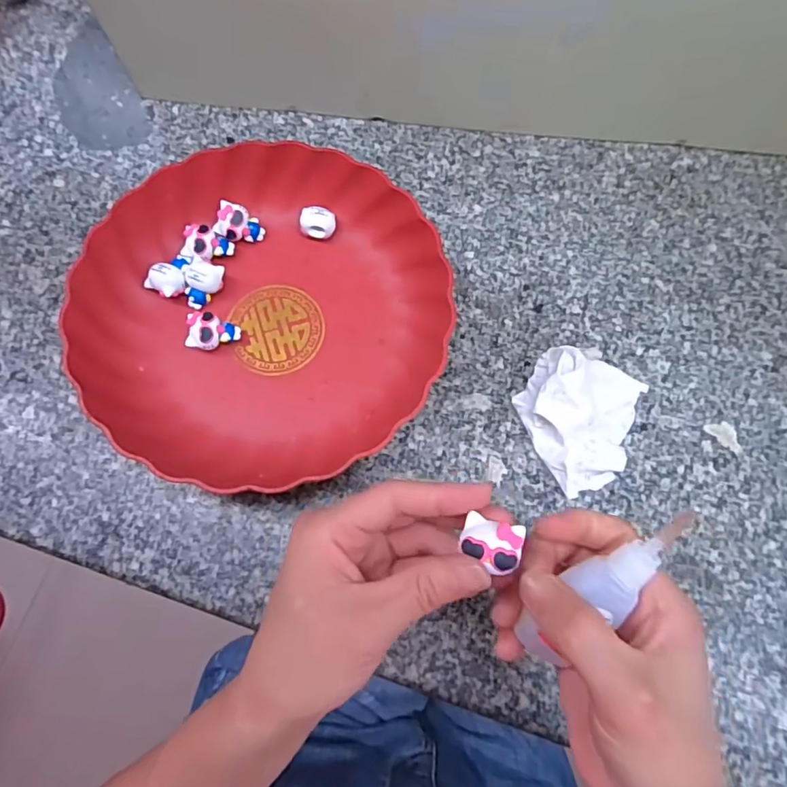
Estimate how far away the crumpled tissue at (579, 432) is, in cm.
35.9
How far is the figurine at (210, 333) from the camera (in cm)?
37.0
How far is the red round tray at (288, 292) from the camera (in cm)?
36.5
